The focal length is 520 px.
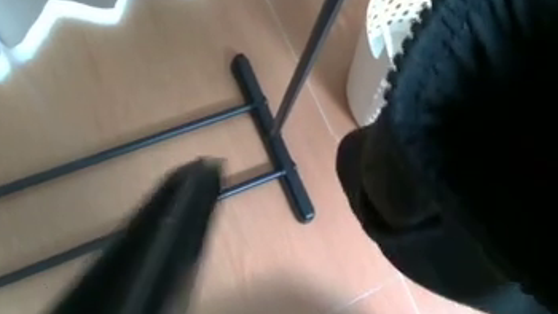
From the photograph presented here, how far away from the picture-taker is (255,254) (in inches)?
44.26

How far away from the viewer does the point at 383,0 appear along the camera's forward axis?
1.122 metres

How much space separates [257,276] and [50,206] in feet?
1.431

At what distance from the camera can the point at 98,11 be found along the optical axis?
125.7 cm

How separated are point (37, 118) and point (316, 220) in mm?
621

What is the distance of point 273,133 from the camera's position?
1.181 meters

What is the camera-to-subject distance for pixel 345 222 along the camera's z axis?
1.172m

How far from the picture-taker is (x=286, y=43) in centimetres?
130.6

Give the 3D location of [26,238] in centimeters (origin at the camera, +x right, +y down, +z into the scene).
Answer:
(-48.7, 16.2, 107.7)

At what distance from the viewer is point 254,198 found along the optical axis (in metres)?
1.165

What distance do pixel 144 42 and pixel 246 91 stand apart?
25.6cm

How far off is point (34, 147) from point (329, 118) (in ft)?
2.072

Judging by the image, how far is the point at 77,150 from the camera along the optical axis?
114.9 cm

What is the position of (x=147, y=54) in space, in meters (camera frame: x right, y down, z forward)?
(-0.291, -0.228, 1.244)

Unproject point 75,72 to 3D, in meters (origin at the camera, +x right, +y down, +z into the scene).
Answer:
(-0.432, -0.179, 1.206)

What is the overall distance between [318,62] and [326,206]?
0.362m

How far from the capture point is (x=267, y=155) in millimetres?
1202

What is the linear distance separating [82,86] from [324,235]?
2.016 feet
